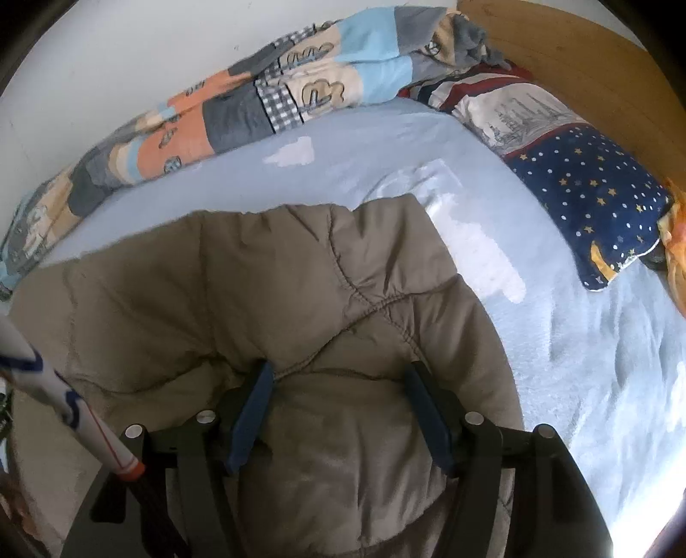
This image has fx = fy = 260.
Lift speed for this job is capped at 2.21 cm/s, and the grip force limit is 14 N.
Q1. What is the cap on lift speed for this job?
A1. 2.21 cm/s

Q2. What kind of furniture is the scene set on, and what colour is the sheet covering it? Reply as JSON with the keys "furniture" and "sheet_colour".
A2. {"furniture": "bed", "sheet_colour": "light blue"}

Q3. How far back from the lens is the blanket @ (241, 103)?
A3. 368 mm

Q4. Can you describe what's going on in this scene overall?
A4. A dark two-fingered gripper is positioned over a brownish-olive quilted item spread on a bed with a light blue sheet. A colourful patchwork-patterned cloth lies along the wall, and a navy star-patterned pillow or cloth rests near a wooden board. A white stick with blue and red markings pokes in from the left.

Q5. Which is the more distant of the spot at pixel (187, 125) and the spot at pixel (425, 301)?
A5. The spot at pixel (187, 125)

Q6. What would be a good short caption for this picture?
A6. Gripper over quilted fabric on a bed

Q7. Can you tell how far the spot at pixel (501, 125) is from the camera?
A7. 353 mm

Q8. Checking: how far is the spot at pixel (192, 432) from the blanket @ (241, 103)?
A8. 521 mm

